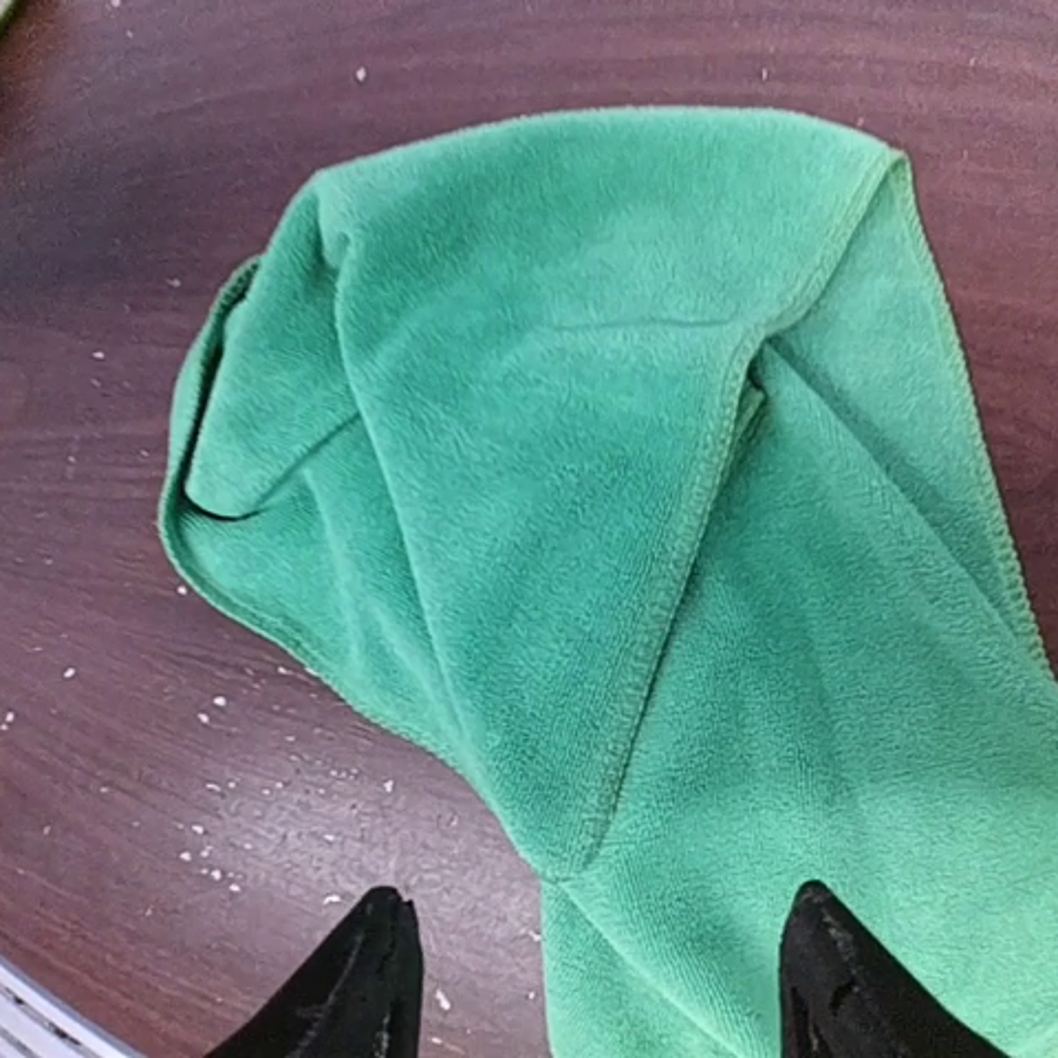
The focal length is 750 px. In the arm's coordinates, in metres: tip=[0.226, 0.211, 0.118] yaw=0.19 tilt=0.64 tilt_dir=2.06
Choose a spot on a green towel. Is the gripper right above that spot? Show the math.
Green towel: pixel (576, 430)
Going straight down, the gripper lands at: (671, 811)
Error right in the picture ~ -0.020 m
Error up in the picture ~ 0.094 m
Picture right, in the arm's axes = (cos(yaw), sin(yaw)) = (cos(0.19), sin(0.19)) = (0.982, 0.189)
Picture up, in the arm's axes = (-sin(yaw), cos(yaw)) = (-0.189, 0.982)
Move = error right * picture right + error up * picture up = -0.020 * (0.982, 0.189) + 0.094 * (-0.189, 0.982) = (-0.037, 0.089) m
New position = tip + move = (0.226, 0.211) + (-0.037, 0.089) = (0.189, 0.300) m
Distance to move = sqrt((-0.037)**2 + 0.089**2) = 0.096 m
Lined up (within 0.02 m)? 0.096 >= 0.02, so no
